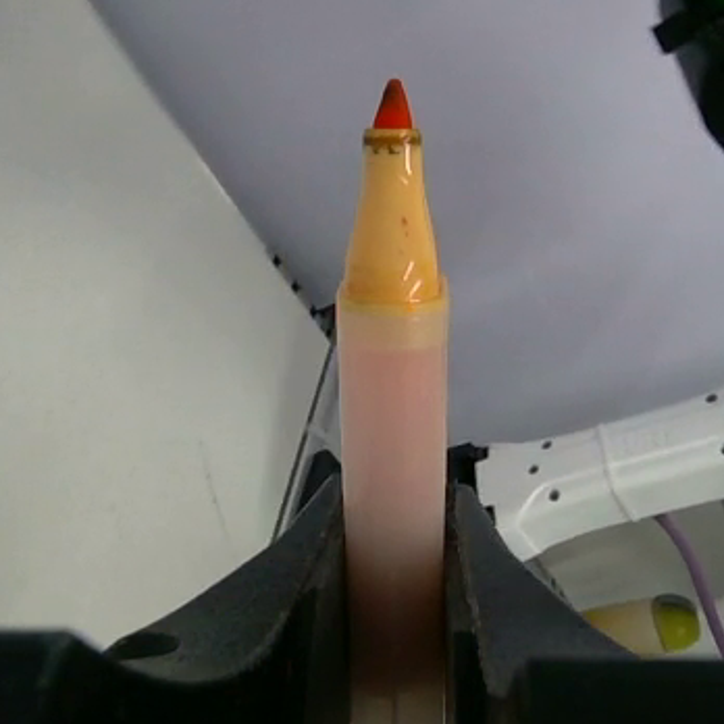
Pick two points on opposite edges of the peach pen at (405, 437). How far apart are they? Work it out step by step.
Actual span ≈ 1.4 cm
Endpoints: (342, 437), (446, 437)
Span in the image = 446 − 342 = 104 px
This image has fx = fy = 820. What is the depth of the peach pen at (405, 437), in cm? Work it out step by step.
Depth = focal length × actual span / span in the image = 820 × 1.4 / 104 = 11.0 cm
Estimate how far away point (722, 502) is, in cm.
89.9
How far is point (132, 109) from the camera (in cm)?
57.1
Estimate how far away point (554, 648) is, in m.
0.077
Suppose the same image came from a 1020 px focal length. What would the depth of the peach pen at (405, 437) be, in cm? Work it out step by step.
Depth = focal length × actual span / span in the image = 1020 × 1.4 / 104 = 13.7 cm
